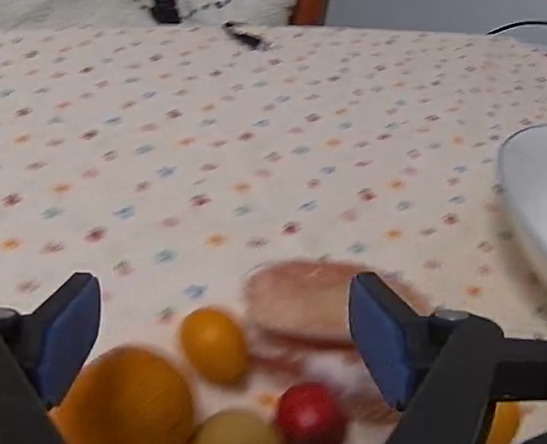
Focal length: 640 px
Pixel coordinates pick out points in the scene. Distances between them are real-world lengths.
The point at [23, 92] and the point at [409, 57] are 12.8 inches apart.
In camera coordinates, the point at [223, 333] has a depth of 8.3 inches.
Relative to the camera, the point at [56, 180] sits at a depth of 11.6 inches.
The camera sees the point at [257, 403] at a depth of 8.4 inches.
